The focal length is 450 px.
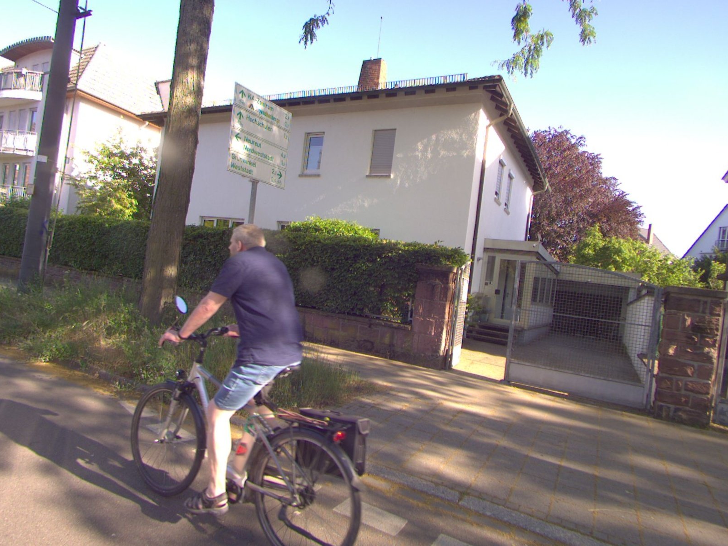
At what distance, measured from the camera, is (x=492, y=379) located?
775 centimetres

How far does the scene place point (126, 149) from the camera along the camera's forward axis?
22067 millimetres

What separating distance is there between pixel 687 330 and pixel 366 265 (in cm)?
511

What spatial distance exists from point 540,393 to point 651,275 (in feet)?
76.6

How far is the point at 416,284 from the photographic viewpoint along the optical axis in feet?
26.8

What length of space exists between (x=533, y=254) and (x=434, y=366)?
7.68m

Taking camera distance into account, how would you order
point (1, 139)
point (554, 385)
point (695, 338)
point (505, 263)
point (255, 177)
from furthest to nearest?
point (1, 139) → point (505, 263) → point (554, 385) → point (695, 338) → point (255, 177)

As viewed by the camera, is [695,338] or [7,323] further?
[7,323]

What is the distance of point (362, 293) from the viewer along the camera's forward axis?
28.2ft

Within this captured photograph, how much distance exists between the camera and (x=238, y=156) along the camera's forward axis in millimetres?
5383

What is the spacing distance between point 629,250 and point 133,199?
28.5 meters

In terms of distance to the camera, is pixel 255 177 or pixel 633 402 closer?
pixel 255 177

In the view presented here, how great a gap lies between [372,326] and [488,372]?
2.33m

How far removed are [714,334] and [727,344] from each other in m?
0.29

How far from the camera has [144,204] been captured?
65.4ft

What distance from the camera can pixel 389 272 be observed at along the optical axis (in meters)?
8.32

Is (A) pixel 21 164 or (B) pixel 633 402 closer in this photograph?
(B) pixel 633 402

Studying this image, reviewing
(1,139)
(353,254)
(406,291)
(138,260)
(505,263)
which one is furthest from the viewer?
(1,139)

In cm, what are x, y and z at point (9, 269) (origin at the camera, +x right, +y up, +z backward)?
(-1201, 11, -1526)

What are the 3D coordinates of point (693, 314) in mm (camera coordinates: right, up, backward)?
(4564, -556, -6189)

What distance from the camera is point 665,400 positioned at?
624cm

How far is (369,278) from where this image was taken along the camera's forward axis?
851cm

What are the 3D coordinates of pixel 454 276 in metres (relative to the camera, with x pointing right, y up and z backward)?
(1.61, -0.06, -7.99)
